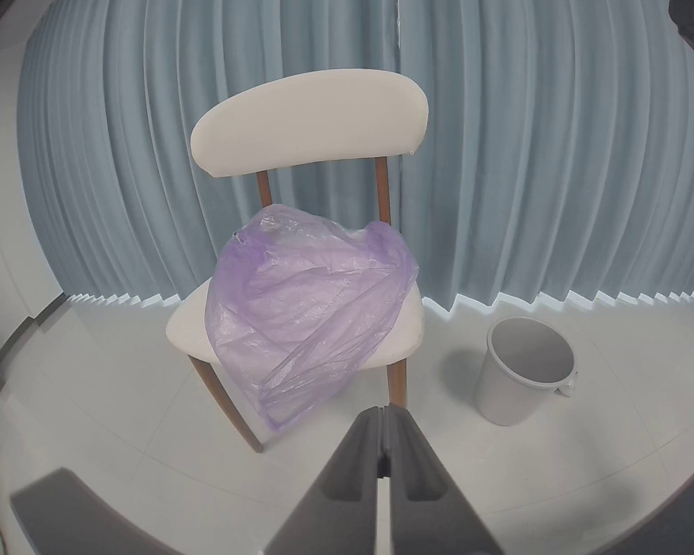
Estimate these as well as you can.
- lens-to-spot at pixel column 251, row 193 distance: 830 mm
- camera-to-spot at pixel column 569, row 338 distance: 660 mm
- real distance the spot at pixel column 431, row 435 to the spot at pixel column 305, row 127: 761 mm
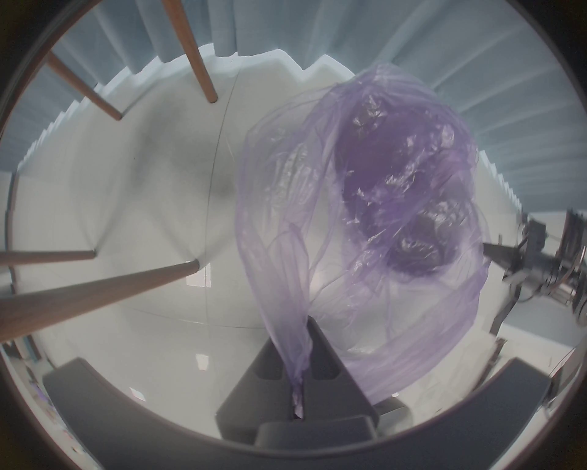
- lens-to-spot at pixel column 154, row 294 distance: 305 mm
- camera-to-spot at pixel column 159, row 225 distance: 305 mm
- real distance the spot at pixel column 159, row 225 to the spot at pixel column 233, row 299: 248 mm
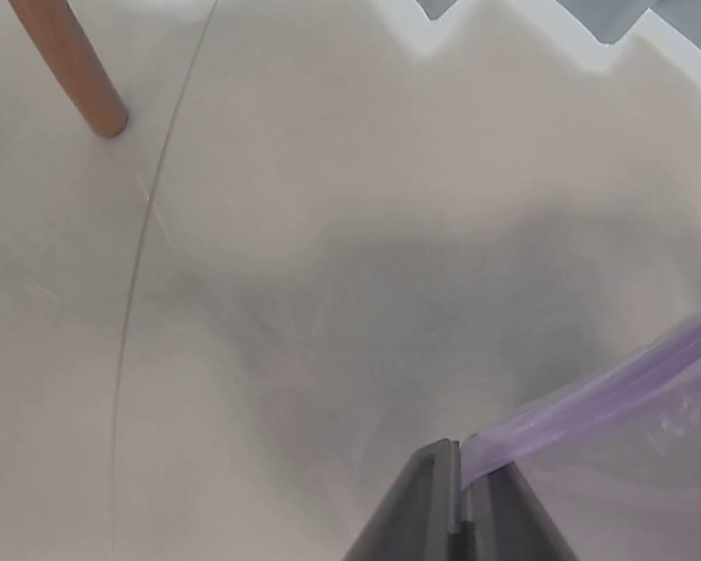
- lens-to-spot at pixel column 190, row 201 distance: 292 mm
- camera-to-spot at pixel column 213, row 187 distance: 296 mm
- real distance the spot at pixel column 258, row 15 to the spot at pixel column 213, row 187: 166 mm
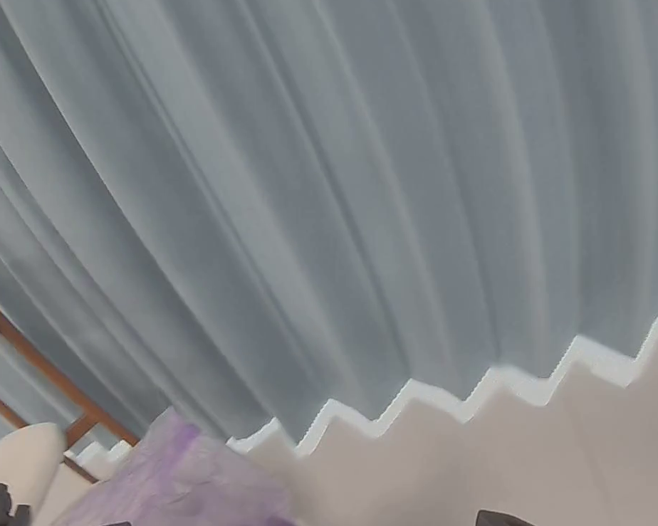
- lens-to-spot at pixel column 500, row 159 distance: 523 mm
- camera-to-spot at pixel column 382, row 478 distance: 666 mm
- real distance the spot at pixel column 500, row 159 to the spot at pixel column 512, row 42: 165 mm
